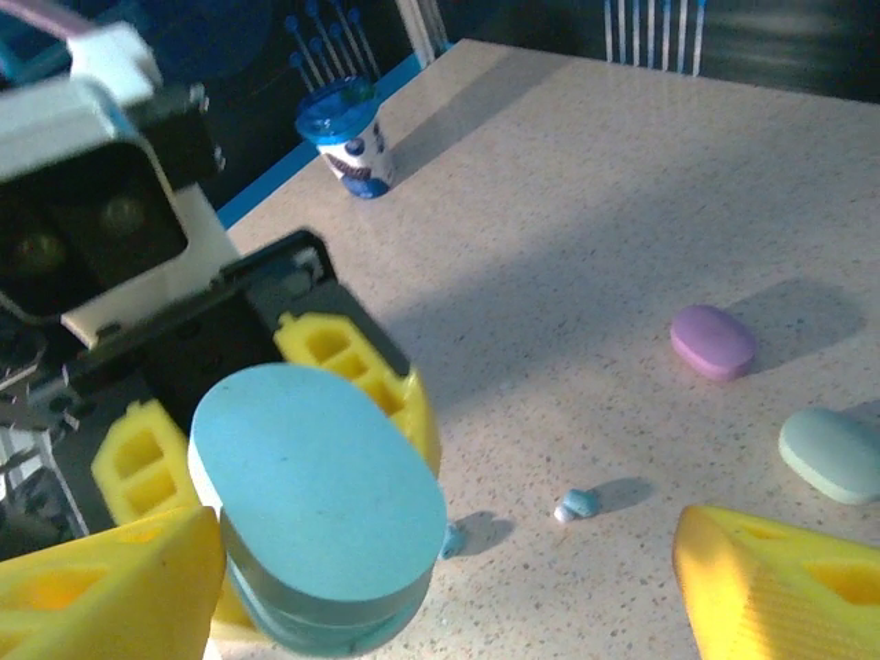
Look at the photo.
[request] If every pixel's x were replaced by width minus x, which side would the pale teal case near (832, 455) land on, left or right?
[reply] left
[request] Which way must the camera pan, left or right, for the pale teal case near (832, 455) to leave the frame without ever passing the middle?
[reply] left
